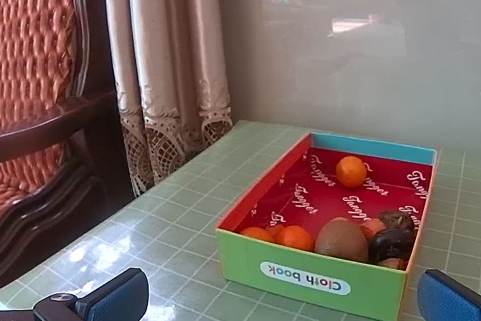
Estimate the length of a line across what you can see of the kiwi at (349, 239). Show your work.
True size ≈ 4.4 cm
Endpoints: (318, 234), (367, 242)
Size in the image = √((367 − 318)² + (242 − 234)²) = 50 px
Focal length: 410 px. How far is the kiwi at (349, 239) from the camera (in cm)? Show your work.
Depth = focal length × true size / size in the image = 410 × 4.4 / 50 = 36.1 cm
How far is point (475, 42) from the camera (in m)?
0.561
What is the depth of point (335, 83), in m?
0.699
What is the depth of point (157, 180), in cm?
73.9
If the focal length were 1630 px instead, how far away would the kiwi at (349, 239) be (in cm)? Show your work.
Depth = focal length × true size / size in the image = 1630 × 4.4 / 50 = 143.4 cm
